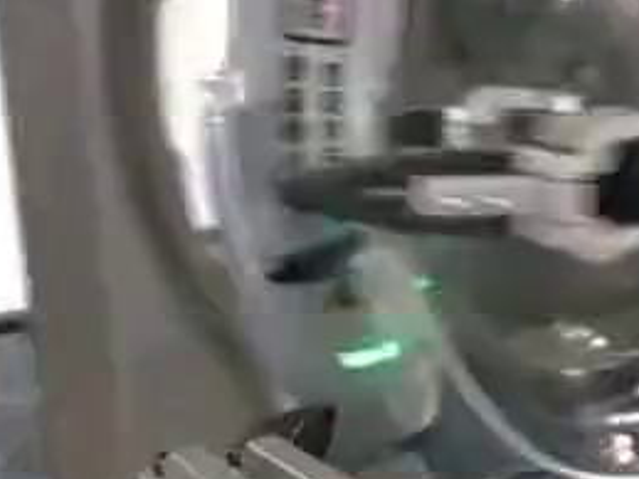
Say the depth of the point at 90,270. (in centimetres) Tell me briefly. Seen from the camera, the point at 90,270 lies at a depth of 46.3cm.
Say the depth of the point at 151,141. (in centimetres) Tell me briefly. Seen from the camera, the point at 151,141 lies at a depth of 44.7cm.
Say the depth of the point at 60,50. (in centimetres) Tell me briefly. Seen from the camera, the point at 60,50 lies at a depth of 43.4cm.
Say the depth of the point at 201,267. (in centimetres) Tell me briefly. Seen from the camera, the point at 201,267 lies at a depth of 46.7cm.
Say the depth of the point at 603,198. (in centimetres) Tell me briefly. Seen from the camera, the point at 603,198 lies at a depth of 21.1cm.
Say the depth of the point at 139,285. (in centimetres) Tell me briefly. Seen from the camera, the point at 139,285 lies at a depth of 46.6cm.
